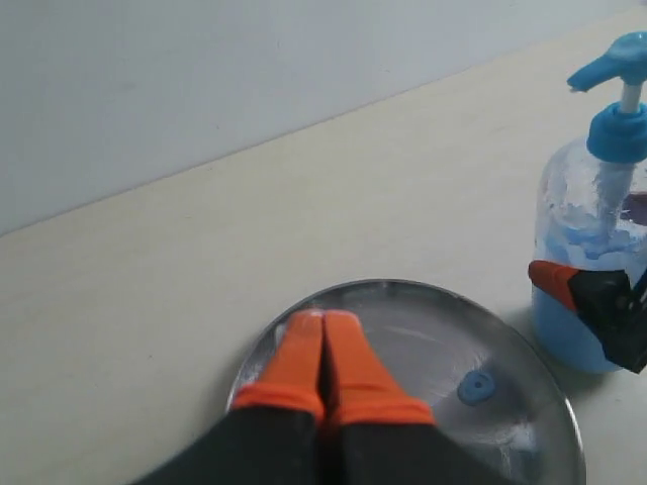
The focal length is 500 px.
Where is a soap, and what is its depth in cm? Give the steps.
Position in the image: (475, 384)
Endpoints: (459, 396), (491, 377)
Apparent span = sqrt((491 - 459)**2 + (396 - 377)**2) = 37 px
True span ~ 3.0 cm
Distance = focal length * true span / apparent span = 500 * 3.0 / 37 = 40.5 cm
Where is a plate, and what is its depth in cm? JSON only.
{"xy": [425, 327], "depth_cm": 43.6}
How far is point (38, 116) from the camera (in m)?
0.48
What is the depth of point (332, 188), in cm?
57.0
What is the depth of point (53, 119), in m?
0.49
